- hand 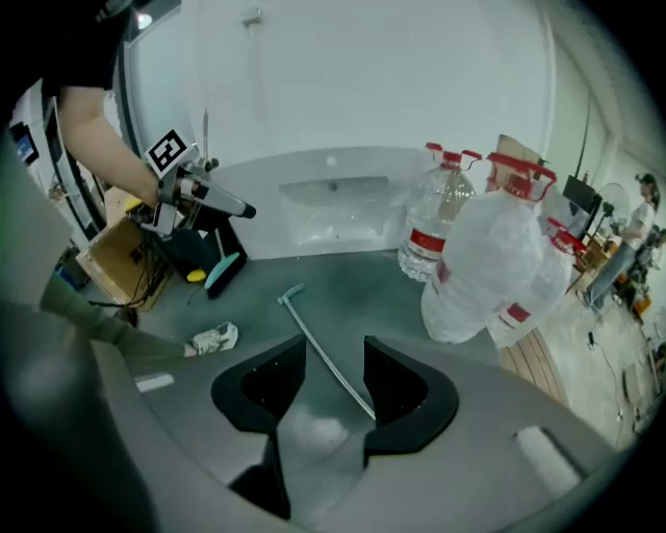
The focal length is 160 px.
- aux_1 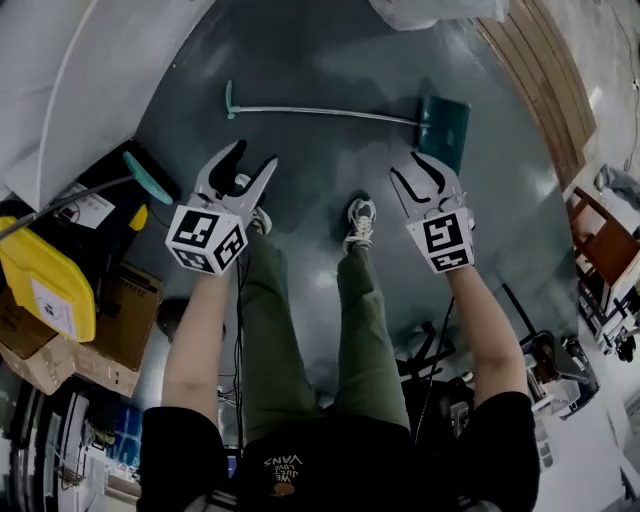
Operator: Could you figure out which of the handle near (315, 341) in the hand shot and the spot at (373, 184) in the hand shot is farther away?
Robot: Of the handle near (315, 341) in the hand shot and the spot at (373, 184) in the hand shot, the one with the larger depth is the spot at (373, 184) in the hand shot.
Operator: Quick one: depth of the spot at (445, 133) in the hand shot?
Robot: In camera coordinates, the spot at (445, 133) in the hand shot has a depth of 571 mm.
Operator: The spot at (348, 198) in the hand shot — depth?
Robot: The spot at (348, 198) in the hand shot lies at roughly 627 mm from the camera.
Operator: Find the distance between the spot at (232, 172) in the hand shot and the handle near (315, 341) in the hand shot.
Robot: Taking depth into account, the spot at (232, 172) in the hand shot and the handle near (315, 341) in the hand shot are 709 mm apart.
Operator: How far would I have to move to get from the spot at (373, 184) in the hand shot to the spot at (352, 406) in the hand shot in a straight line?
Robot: distance from the spot at (373, 184) in the hand shot to the spot at (352, 406) in the hand shot is roughly 754 mm
